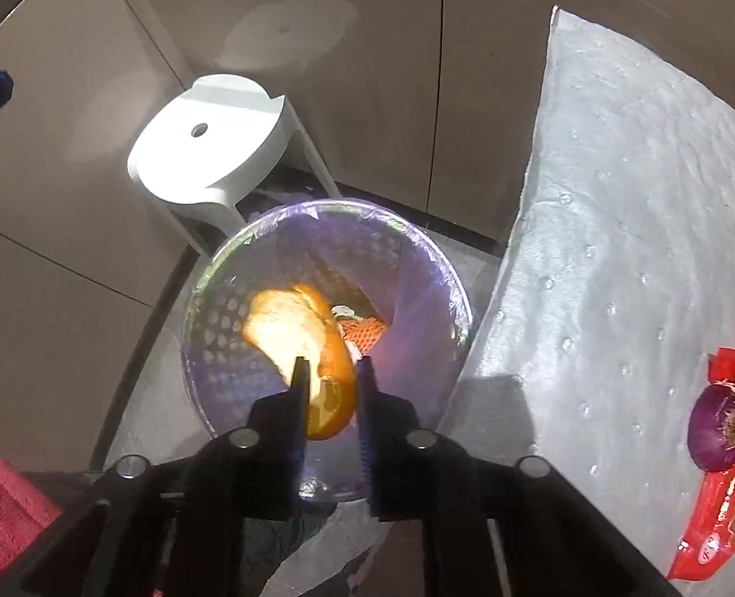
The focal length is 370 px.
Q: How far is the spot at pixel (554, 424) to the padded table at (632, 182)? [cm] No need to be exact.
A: Just about 13 cm.
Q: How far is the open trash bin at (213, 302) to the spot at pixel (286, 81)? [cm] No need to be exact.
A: Just about 45 cm.
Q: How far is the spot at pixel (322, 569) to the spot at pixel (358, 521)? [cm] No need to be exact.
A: Just about 17 cm.
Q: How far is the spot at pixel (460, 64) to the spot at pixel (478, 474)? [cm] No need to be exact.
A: Just about 48 cm.
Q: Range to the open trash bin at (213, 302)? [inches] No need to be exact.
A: The depth is 14 in.
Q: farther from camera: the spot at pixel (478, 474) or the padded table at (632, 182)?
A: The padded table at (632, 182), by depth.
